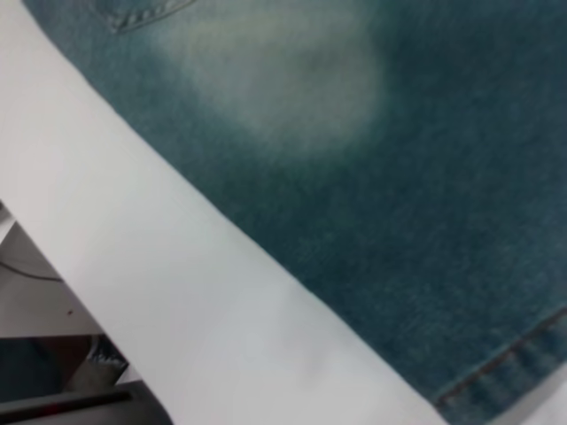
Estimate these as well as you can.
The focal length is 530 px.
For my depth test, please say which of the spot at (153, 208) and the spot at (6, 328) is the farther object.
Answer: The more distant is the spot at (6, 328).
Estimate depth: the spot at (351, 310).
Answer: 9.3 in, roughly.
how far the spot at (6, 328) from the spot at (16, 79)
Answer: 19.8 in
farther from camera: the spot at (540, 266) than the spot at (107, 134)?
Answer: nope
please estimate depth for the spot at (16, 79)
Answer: About 14.5 in.
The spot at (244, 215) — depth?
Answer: That's 10.5 in.
